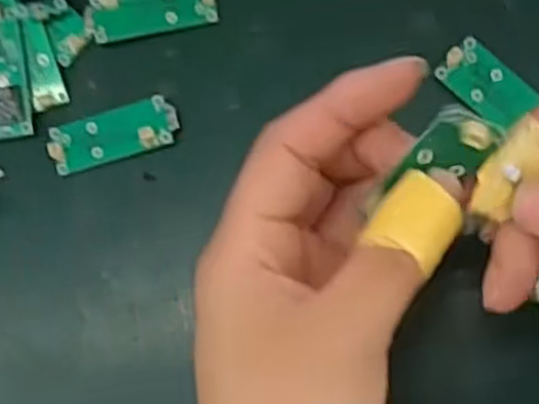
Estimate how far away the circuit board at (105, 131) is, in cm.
30.8
